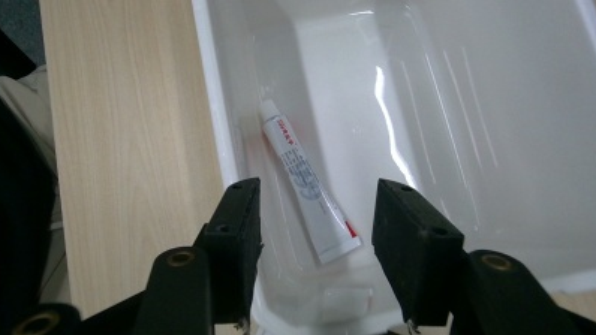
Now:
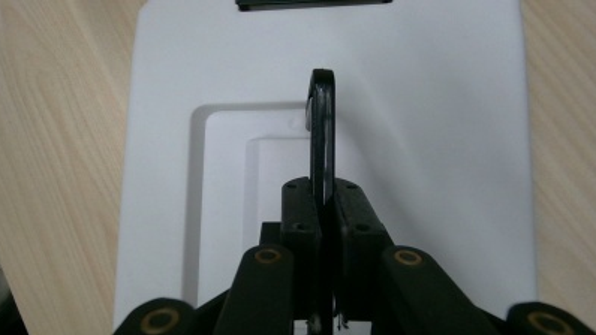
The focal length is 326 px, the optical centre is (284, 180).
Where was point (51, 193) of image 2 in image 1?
out of view
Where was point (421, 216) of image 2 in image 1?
out of view
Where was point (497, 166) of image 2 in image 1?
out of view
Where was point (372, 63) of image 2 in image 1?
out of view
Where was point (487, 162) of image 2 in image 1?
out of view
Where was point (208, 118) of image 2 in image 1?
out of view
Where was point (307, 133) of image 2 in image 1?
out of view
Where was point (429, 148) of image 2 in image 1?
out of view
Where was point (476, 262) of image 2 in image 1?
out of view
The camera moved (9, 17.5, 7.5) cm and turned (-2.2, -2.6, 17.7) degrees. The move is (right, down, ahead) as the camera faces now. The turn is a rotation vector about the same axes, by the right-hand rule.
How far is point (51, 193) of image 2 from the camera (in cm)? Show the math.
Match in image 1: out of view, so can't triangulate
Depth ≈ 18.8 cm
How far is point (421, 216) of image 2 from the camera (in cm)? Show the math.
Match in image 1: out of view, so can't triangulate
Depth ≈ 16.2 cm
